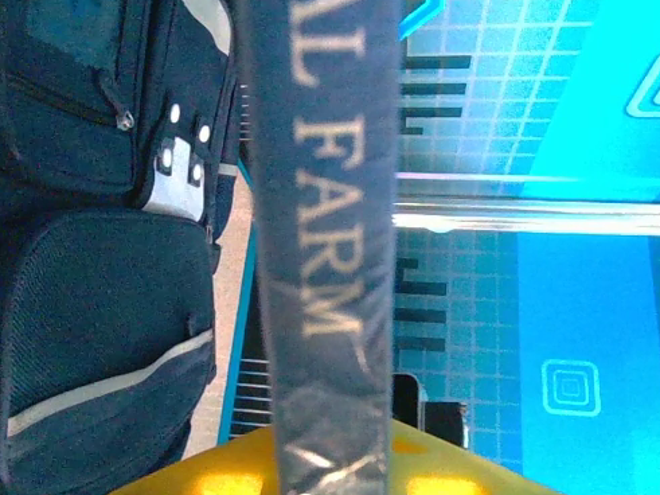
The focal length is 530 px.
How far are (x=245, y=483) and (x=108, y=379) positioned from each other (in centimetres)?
27.2

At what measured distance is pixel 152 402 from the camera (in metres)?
0.365

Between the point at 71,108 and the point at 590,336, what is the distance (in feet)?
2.355

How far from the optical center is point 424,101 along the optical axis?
61.9 centimetres

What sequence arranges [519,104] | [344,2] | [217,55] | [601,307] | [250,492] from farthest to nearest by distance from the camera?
[601,307] → [519,104] → [217,55] → [250,492] → [344,2]

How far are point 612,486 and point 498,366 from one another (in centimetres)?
20.4

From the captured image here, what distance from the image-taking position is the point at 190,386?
1.381 feet

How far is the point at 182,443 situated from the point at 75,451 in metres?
0.160

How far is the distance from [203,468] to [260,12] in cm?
5.9

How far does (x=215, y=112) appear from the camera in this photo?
456 millimetres

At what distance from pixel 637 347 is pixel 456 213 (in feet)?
1.044

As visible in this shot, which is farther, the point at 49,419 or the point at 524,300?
the point at 524,300

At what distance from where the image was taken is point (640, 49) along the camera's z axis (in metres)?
0.509

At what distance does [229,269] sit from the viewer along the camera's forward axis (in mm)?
707

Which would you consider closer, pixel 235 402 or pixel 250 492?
pixel 250 492

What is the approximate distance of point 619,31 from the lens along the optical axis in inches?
19.36

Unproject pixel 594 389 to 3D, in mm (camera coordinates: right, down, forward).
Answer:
(366, 196, 714)

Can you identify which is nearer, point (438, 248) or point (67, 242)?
point (67, 242)

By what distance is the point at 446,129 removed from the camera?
0.665 m

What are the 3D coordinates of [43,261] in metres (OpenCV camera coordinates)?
(-0.137, 0.007, 0.248)

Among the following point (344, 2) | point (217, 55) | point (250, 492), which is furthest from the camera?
point (217, 55)

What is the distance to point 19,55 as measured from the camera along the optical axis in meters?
0.242

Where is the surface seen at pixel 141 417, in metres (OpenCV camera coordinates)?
(-0.128, 0.116, 0.354)
